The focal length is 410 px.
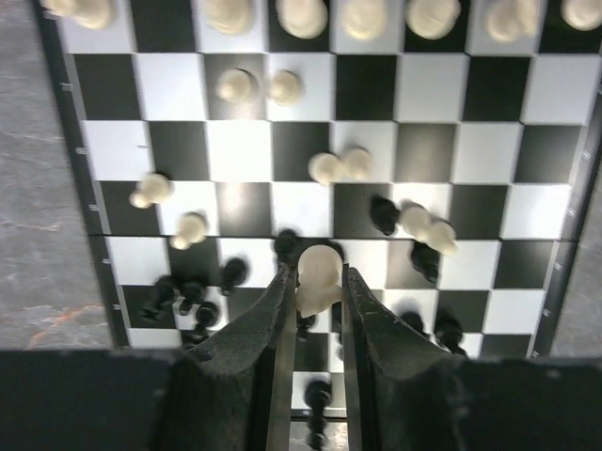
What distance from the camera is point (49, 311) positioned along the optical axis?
0.281m

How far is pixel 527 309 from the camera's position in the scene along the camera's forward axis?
0.236 m

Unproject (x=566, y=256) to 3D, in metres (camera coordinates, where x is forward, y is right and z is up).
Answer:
(0.223, 0.152, -0.018)

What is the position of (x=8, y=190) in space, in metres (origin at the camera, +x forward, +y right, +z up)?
(0.248, -0.172, 0.021)

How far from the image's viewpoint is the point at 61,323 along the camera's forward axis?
0.931ft

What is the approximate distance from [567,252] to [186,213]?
0.706 feet

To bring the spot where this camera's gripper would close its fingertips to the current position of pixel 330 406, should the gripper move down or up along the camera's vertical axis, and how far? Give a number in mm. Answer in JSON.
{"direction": "down", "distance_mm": 105}

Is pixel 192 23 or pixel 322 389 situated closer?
pixel 192 23

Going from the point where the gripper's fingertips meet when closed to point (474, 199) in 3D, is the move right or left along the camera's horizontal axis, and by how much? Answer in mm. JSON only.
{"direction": "right", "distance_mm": 86}

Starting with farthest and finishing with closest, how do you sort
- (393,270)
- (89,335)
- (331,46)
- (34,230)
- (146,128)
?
(89,335)
(34,230)
(393,270)
(146,128)
(331,46)

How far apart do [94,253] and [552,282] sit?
268 millimetres

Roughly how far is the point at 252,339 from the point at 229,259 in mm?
156

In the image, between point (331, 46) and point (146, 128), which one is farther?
point (146, 128)

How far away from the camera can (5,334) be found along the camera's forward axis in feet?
0.955

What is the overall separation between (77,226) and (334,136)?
167 mm

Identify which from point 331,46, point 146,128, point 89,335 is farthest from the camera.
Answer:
point 89,335

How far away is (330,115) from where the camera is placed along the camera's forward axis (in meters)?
0.201

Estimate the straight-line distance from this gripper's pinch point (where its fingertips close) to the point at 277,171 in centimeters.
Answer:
8.3

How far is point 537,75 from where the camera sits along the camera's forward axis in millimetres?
187

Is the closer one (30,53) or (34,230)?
(30,53)

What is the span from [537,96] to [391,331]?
0.165 m

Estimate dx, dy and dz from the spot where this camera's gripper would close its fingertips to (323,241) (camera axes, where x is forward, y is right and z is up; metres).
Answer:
(0.079, 0.006, 0.010)

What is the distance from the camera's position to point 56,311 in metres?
0.280

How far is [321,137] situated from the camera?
206 mm

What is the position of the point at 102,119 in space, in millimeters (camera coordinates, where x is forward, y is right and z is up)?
(211, -101, 54)

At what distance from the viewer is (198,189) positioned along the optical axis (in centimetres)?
22.2

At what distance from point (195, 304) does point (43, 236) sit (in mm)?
104
